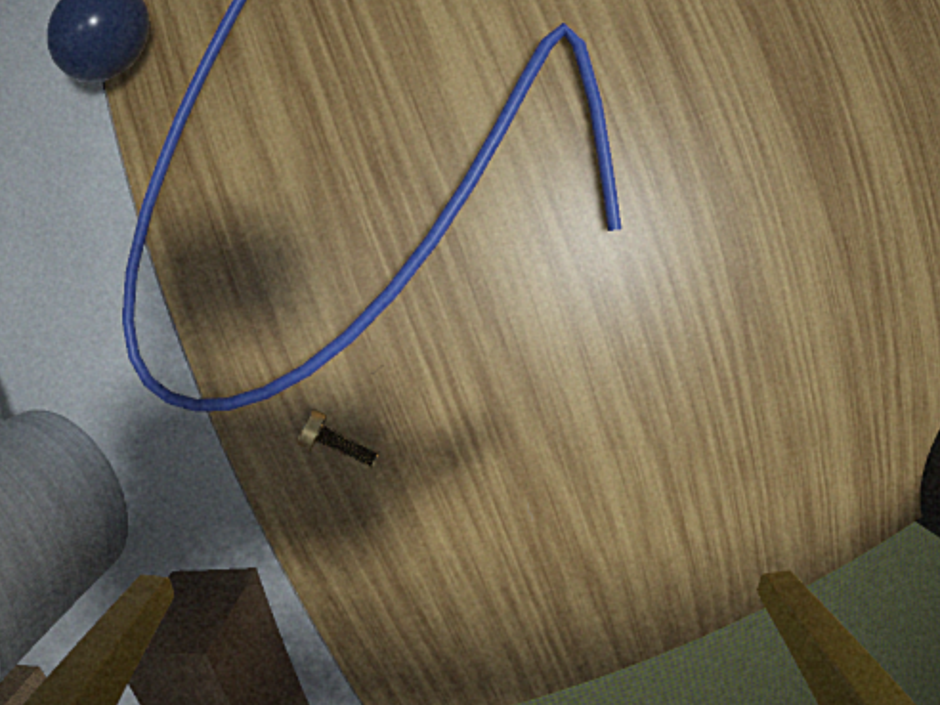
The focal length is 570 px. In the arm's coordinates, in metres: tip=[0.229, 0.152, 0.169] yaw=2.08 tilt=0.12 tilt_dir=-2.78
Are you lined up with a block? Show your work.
Block: pixel (228, 694)
Going straight down, the gripper lands at: (457, 393)
Gap right in the image ≈ -0.086 m
Gap up in the image ≈ -0.099 m
Image right, in the arm's axes = (cos(yaw), sin(yaw)) = (cos(2.08), sin(2.08)) = (-0.487, 0.873)
Image up, in the arm's axes = (-sin(yaw), cos(yaw)) = (-0.873, -0.487)
Move = gap right * image right + gap up * image up = -0.086 * (-0.487, 0.873) + (-0.099) * (-0.873, -0.487) = (0.128, -0.027) m
Target = tip + move = (0.229, 0.152) + (0.128, -0.027) = (0.357, 0.125) m
Distance to move = sqrt(0.128^2 + (-0.027)^2) = 0.131 m
Lined up (within 0.02 m)? 0.131 >= 0.02, so no
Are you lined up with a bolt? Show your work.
Bolt: pixel (333, 438)
Going straight down, the gripper lands at: (457, 393)
Gap right in the image ≈ -0.047 m
Gap up in the image ≈ -0.014 m
Image right, in the arm's axes = (cos(yaw), sin(yaw)) = (cos(2.08), sin(2.08)) = (-0.487, 0.873)
Image up, in the arm's axes = (-sin(yaw), cos(yaw)) = (-0.873, -0.487)
Move = gap right * image right + gap up * image up = -0.047 * (-0.487, 0.873) + (-0.014) * (-0.873, -0.487) = (0.035, -0.034) m
Target = tip + move = (0.229, 0.152) + (0.035, -0.034) = (0.264, 0.118) m
Distance to move = sqrt(0.035^2 + (-0.034)^2) = 0.049 m
Lined up (within 0.02 m)? 0.049 >= 0.02, so no
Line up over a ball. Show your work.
Ball: pixel (98, 29)
Going straight down, the gripper lands at: (457, 393)
Gap right in the image ≈ -0.127 m
Gap up in the image ≈ 0.141 m
Image right, in the arm's axes = (cos(yaw), sin(yaw)) = (cos(2.08), sin(2.08)) = (-0.487, 0.873)
Image up, in the arm's axes = (-sin(yaw), cos(yaw)) = (-0.873, -0.487)
Move = gap right * image right + gap up * image up = -0.127 * (-0.487, 0.873) + 0.141 * (-0.873, -0.487) = (-0.061, -0.180) m
Target = tip + move = (0.229, 0.152) + (-0.061, -0.180) = (0.168, -0.028) m
Distance to move = sqrt((-0.061)^2 + (-0.180)^2) = 0.190 m
Lined up to begin with (within 0.02 m)? 0.190 >= 0.02, so no
